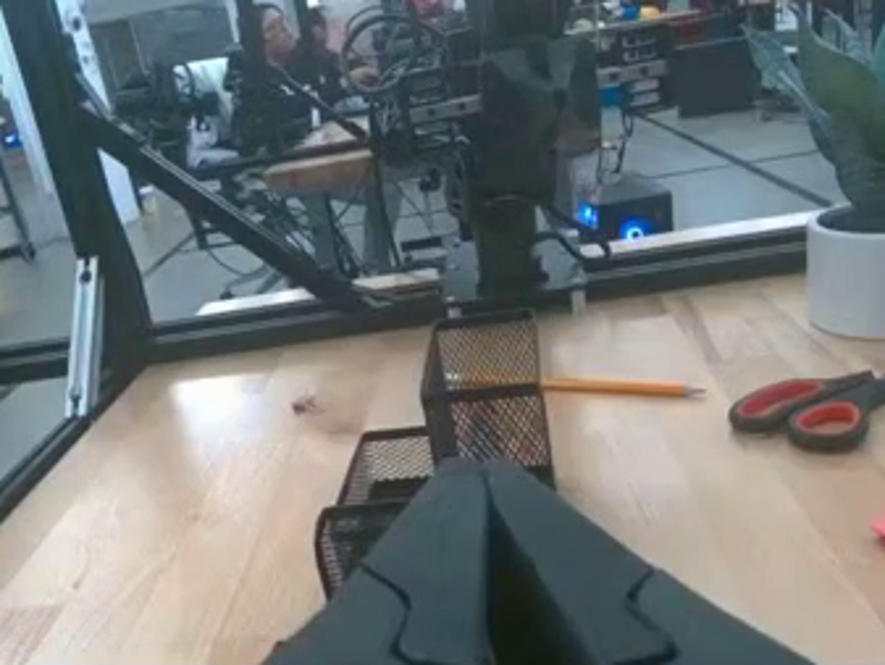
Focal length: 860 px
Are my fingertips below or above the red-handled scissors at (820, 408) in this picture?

Below

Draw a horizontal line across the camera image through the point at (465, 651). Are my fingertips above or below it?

Above

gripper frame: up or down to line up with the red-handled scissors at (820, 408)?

Down

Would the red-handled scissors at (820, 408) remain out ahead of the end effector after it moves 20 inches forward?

No

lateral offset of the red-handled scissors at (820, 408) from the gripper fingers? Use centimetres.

Right: 22.4 centimetres

